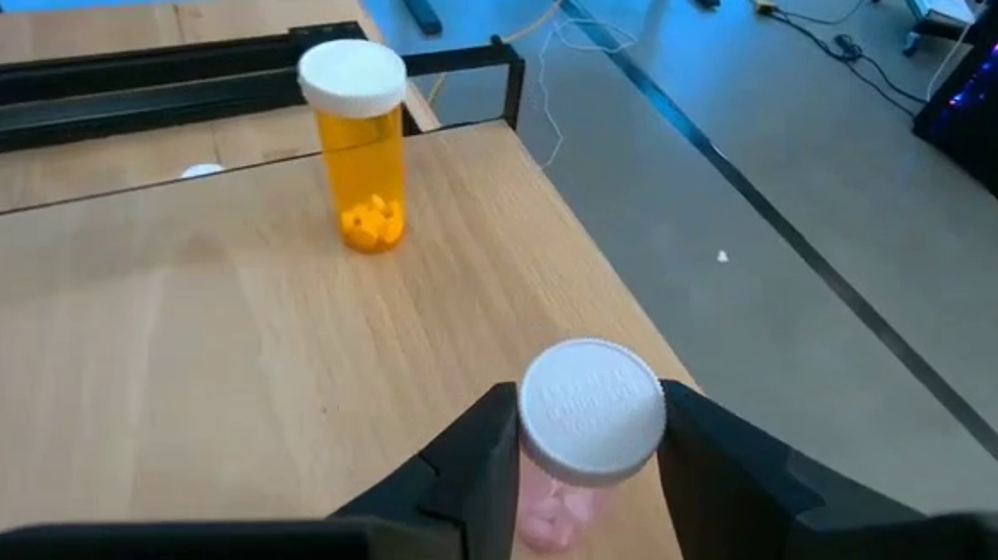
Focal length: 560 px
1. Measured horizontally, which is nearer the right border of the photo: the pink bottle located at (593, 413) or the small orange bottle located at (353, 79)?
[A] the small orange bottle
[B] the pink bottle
B
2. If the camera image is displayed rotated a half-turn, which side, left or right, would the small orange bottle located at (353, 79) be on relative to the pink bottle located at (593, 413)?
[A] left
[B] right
B
